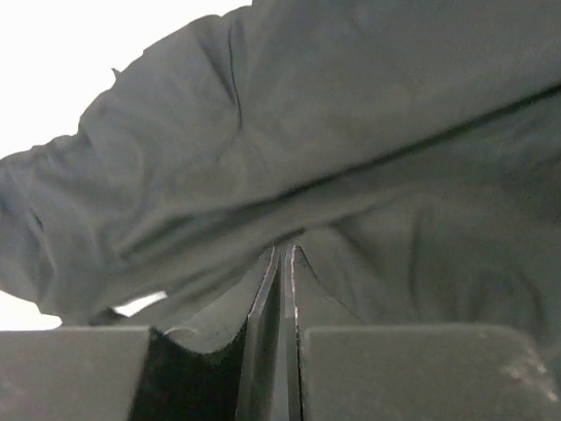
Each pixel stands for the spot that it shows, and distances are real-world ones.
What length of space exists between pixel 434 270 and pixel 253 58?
0.547 ft

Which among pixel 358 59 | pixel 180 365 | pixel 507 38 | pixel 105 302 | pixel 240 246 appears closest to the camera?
pixel 180 365

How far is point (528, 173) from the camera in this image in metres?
0.21

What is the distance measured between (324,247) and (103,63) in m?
0.27

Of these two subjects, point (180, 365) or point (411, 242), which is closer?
point (180, 365)

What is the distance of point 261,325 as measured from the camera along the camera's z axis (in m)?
0.08

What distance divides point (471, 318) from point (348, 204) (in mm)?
93

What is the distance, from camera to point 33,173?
312mm

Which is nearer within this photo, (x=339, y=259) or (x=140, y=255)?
(x=339, y=259)

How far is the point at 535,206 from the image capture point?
206mm

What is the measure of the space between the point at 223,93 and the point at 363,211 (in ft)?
0.37

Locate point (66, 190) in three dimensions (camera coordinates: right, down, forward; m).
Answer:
(-0.156, -0.015, 0.299)

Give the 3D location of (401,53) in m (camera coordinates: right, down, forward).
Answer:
(0.065, -0.085, 0.213)

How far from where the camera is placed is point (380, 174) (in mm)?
242

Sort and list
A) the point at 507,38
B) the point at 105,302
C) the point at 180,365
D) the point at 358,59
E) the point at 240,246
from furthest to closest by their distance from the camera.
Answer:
the point at 105,302 → the point at 240,246 → the point at 358,59 → the point at 507,38 → the point at 180,365

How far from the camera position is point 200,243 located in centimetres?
28.6

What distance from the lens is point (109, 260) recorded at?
30.7 cm

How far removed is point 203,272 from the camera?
0.29m

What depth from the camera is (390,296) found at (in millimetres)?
237

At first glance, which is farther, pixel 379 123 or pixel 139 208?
pixel 139 208

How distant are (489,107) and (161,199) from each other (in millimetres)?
206

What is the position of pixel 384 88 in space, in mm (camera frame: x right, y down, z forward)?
(56, -66, 215)

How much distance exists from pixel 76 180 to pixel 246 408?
282mm
